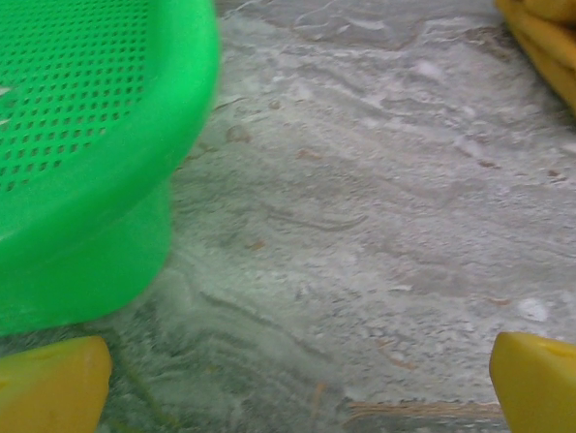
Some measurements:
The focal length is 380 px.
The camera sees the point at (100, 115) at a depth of 22.0 cm.
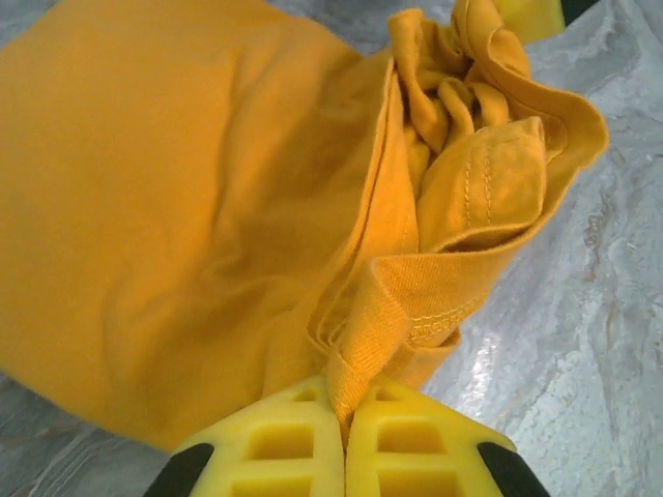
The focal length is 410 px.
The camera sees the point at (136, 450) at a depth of 15.5 cm.
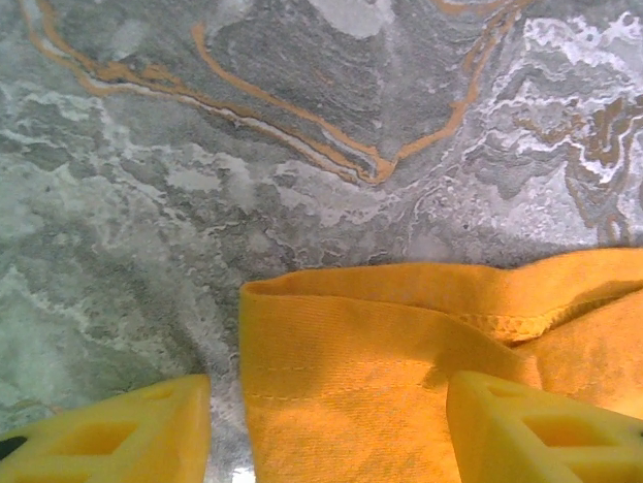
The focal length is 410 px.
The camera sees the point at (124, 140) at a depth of 8.0 cm.
